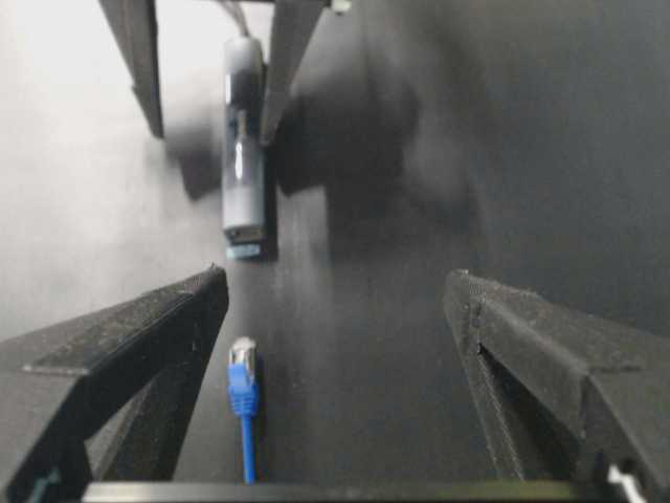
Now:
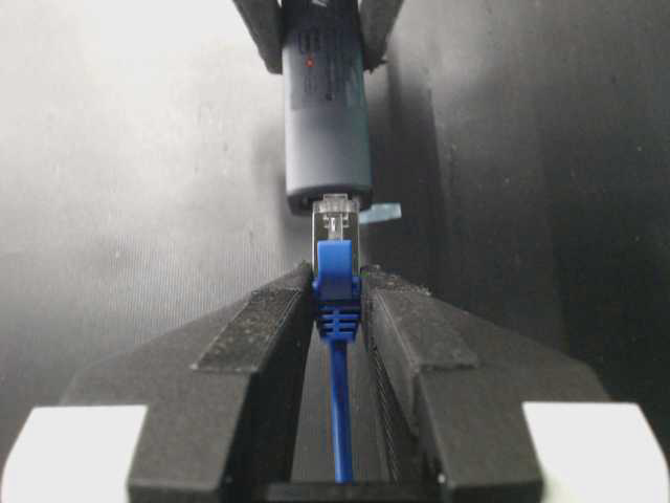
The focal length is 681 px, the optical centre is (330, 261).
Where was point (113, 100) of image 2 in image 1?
[67, 175]
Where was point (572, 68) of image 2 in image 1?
[372, 161]
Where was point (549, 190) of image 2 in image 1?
[353, 236]
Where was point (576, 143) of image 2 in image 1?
[371, 207]
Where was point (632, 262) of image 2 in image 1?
[401, 281]
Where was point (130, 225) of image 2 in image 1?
[76, 258]
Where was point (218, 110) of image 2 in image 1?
[140, 183]
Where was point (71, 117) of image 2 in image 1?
[37, 186]
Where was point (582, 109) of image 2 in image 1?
[377, 186]
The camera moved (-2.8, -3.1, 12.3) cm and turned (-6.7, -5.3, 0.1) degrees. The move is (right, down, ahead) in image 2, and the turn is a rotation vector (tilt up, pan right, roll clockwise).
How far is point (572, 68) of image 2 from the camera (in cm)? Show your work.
Same point in image 1: (372, 161)
Lens distortion: small
Without the rotation = (372, 161) rotated by (6.7, 5.3, -0.1) degrees = (437, 76)
Disparity in x = 437 − 572 = -135 px
Pixels from centre = 437 − 330 = 107 px
Depth = (focal length × move right − pixels from centre × move ahead) ÷ disparity = (681 × (-2.8) − 107 × 12.3) ÷ (-135) = (-1906.8 − 1316.1) ÷ (-135) = -3222.9 ÷ (-135) = 23.9 cm
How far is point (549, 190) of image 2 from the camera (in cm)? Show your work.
Same point in image 1: (353, 236)
Lens distortion: small
Without the rotation = (353, 236) rotated by (6.7, 5.3, -0.1) degrees = (417, 155)
Disparity in x = 417 − 549 = -132 px
Pixels from centre = 417 − 330 = 87 px
Depth = (focal length × move right − pixels from centre × move ahead) ÷ disparity = (681 × (-2.8) − 87 × 12.3) ÷ (-132) = (-1906.8 − 1070.1) ÷ (-132) = -2976.9 ÷ (-132) = 22.6 cm
